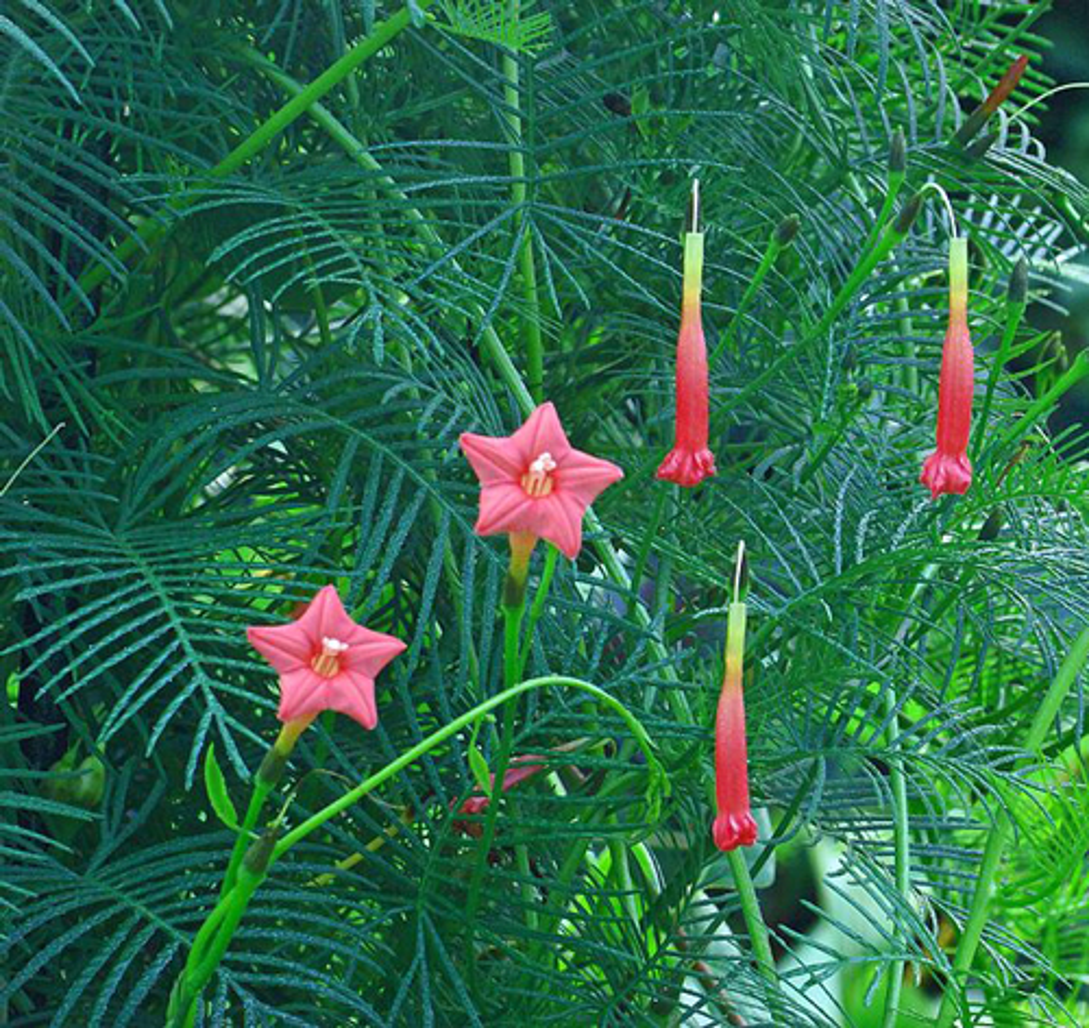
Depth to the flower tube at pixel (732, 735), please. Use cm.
Approximately 32.3 centimeters
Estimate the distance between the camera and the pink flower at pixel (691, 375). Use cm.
Approximately 34.1 centimeters
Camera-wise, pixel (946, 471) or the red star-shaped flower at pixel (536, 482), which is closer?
The red star-shaped flower at pixel (536, 482)
